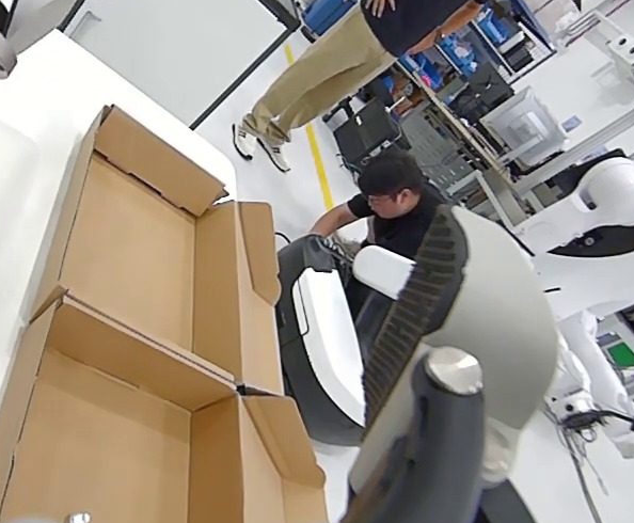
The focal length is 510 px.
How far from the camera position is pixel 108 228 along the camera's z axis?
0.587m

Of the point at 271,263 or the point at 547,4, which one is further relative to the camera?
the point at 547,4

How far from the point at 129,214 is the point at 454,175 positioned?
14.709 feet

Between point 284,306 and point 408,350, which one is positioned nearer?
point 408,350

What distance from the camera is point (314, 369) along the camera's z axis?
1687 millimetres

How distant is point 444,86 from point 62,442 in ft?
15.153

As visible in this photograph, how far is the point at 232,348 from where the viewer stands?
58.3 cm

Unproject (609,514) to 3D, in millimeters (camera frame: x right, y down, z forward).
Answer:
(2058, 1814, 4259)

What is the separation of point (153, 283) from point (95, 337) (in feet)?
0.561

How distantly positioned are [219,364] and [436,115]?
4.358 metres

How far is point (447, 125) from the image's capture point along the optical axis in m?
4.616

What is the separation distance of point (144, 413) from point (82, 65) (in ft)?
1.813

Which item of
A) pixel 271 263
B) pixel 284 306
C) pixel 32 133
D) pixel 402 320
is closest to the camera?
pixel 402 320

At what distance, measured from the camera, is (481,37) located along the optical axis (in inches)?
184.71

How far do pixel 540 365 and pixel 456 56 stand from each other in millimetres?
4945

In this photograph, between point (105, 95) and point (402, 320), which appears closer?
point (402, 320)

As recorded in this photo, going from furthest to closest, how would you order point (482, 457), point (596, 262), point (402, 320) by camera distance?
point (596, 262), point (402, 320), point (482, 457)

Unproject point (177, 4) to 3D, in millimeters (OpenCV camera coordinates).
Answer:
(-280, -519, 975)

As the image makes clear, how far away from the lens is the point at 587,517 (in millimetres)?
3937

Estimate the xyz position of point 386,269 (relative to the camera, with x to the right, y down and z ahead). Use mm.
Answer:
(215, 26, 1853)

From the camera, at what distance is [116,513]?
420 mm

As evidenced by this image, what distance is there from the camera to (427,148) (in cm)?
476.2

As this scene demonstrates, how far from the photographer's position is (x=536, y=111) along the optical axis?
15.468ft
